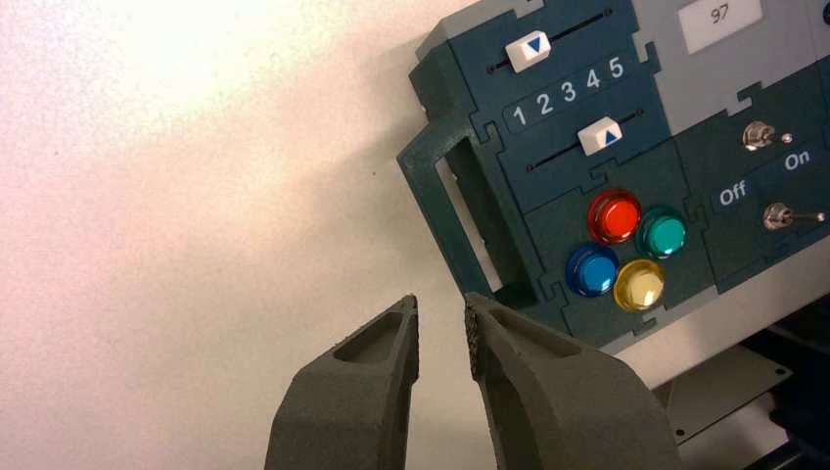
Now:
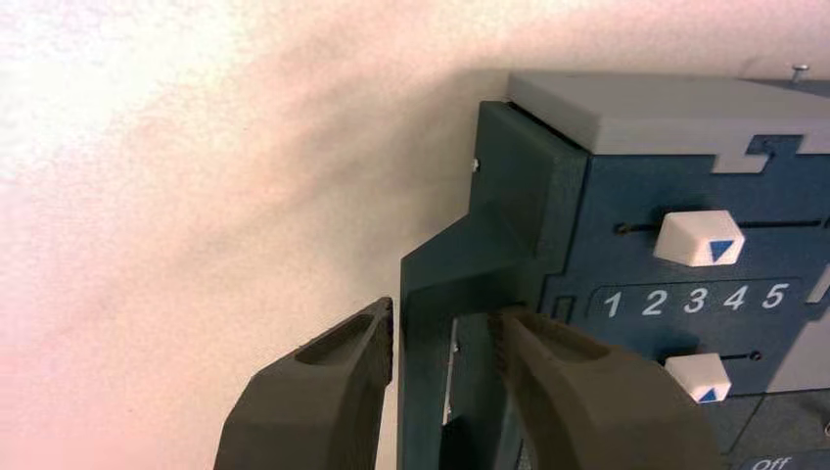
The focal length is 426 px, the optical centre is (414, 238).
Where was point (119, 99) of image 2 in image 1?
out of view
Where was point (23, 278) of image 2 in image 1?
out of view
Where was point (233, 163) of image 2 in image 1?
out of view
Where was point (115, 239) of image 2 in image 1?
out of view
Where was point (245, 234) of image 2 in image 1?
out of view
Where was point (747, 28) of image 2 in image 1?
out of view
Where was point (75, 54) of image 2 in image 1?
out of view
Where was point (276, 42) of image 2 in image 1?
out of view
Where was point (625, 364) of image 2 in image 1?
on the gripper
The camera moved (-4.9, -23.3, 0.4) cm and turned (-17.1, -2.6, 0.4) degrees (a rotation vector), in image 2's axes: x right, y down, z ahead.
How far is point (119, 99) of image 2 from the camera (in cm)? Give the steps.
Same point in image 1: out of view, so can't triangulate
Estimated depth ≈ 16.8 cm
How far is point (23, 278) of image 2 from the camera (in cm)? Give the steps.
Same point in image 1: out of view, so can't triangulate
Estimated depth ≈ 19.9 cm
